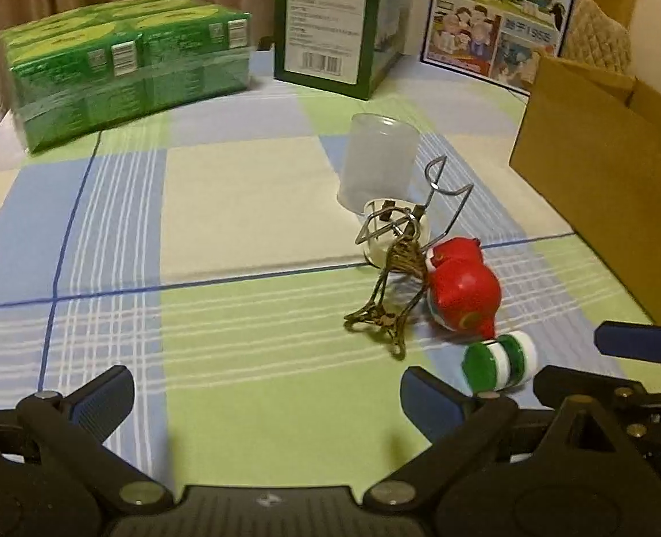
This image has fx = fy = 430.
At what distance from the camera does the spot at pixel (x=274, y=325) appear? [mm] Looks like 248 millimeters.
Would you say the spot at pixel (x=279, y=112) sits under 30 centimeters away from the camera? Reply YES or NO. NO
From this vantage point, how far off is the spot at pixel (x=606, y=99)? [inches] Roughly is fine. It's roughly 11 inches from the lens.
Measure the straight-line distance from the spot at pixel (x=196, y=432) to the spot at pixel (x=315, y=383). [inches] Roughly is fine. Close to 3 inches.
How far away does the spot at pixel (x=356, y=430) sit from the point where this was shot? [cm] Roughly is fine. Roughly 21 centimeters.
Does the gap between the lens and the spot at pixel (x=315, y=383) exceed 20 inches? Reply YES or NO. NO
